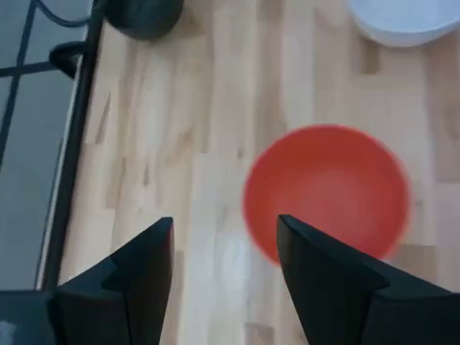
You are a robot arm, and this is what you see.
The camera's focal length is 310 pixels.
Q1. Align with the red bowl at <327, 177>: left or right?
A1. right

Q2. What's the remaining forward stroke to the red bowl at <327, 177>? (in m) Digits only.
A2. 0.237

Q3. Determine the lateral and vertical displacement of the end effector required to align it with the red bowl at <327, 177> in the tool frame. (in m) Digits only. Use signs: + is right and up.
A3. [0.141, -0.068]

